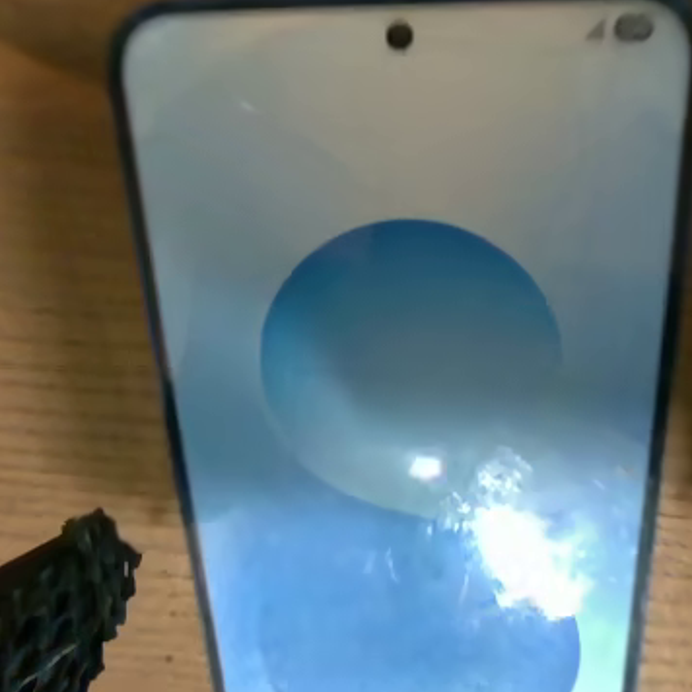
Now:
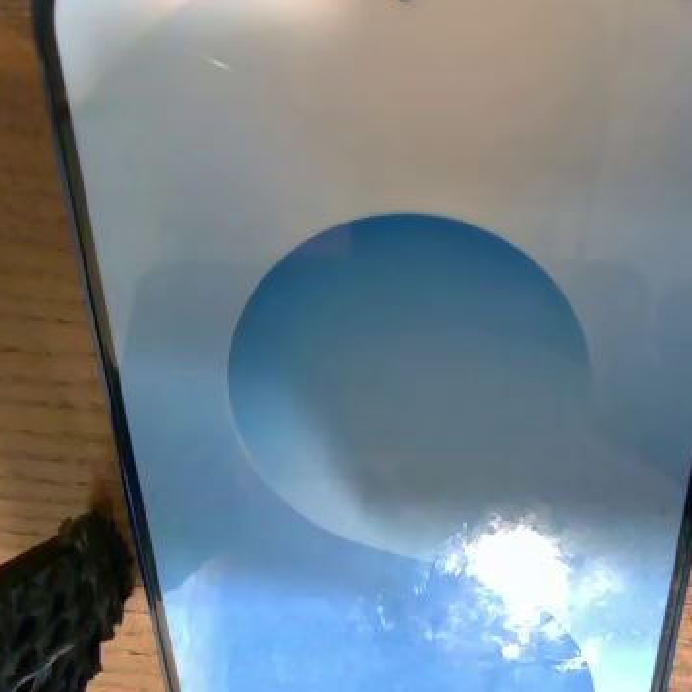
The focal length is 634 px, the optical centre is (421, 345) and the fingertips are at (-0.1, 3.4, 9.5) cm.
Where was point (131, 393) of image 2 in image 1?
[181, 375]
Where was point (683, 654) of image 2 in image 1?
[660, 608]
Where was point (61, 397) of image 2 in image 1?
[118, 384]
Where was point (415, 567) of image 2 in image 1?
[419, 524]
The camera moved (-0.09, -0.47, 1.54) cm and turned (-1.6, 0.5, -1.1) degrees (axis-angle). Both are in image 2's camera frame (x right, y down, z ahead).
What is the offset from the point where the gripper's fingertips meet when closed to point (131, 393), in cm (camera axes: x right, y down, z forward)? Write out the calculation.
In image 1: (181, 375)
Lens distortion: small
Corrected for the turn = (181, 375) rotated by (1.6, -0.5, 1.1) degrees = (174, 353)
Shift in x = 174 - 131 = 43 px
Pixels from centre = 174 - 421 = -247 px
Depth = (focal length * move right - pixels from centre * move ahead) / shift = (634 * (-0.09) - (-247) * 1.54) / 43 = (-57.06 - (-380.38)) / 43 = 323.32 / 43 = 7.5 cm
Right of the camera = (x - centre x) * depth / focal length = (131 - 421) * 7.5 / 634 = -3.4 cm
Down from the camera = (y - centre y) * depth / focal length = (393 - 345) * 7.5 / 634 = 0.6 cm
Offset = (right, down, depth) - fingertips = (-3.4, 0.6, 7.5) - (-0.1, 3.4, 9.5) = (-3.3, -2.8, -2.0) cm
Between the fingers? no
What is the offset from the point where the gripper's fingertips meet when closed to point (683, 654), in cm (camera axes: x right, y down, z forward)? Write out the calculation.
In image 1: (660, 608)
Lens distortion: small
Corrected for the turn = (660, 608) rotated by (1.6, -0.5, 1.1) degrees = (646, 591)
Shift in y = 591 - 654 = -63 px
Pixels from centre = 591 - 345 = 246 px
Depth = (focal length * move down - pixels from centre * move ahead) / shift = (634 * (-0.47) - 246 * 1.54) / (-63) = (-297.98 - 378.84) / (-63) = -676.82 / (-63) = 10.7 cm
Right of the camera = (x - centre x) * depth / focal length = (683 - 421) * 10.7 / 634 = 4.4 cm
Down from the camera = (y - centre y) * depth / focal length = (654 - 345) * 10.7 / 634 = 5.2 cm
Offset = (right, down, depth) - fingertips = (4.4, 5.2, 10.7) - (-0.1, 3.4, 9.5) = (4.5, 1.8, 1.2) cm
Between the fingers? no
